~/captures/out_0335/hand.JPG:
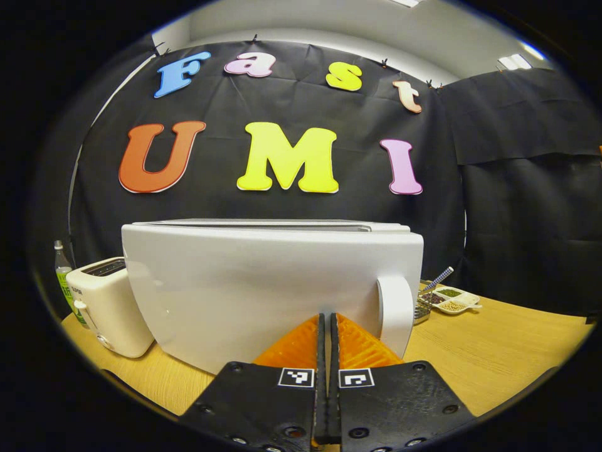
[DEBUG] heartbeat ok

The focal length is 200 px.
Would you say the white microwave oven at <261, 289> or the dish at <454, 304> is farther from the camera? dish
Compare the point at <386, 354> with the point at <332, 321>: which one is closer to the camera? point at <386, 354>
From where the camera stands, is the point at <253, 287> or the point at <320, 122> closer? point at <253, 287>
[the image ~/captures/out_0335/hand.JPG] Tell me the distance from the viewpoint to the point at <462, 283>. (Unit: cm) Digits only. 80.6
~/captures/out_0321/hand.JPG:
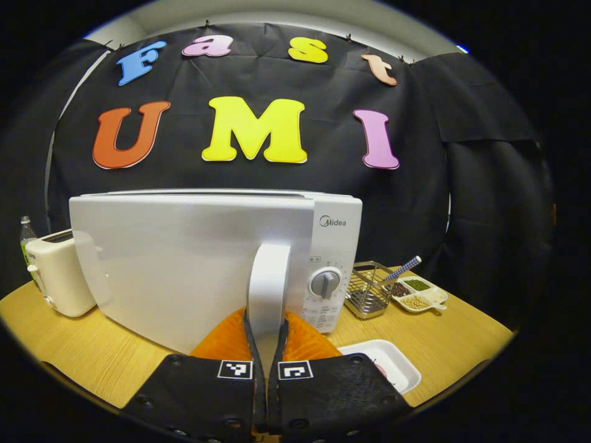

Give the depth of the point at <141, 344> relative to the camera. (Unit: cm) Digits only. 16.8
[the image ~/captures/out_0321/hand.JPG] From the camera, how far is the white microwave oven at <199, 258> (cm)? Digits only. 12.9
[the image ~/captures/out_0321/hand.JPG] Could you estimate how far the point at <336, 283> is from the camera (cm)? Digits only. 23.9
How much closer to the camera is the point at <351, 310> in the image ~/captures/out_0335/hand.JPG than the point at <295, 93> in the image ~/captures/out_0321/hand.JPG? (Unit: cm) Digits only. 47.8
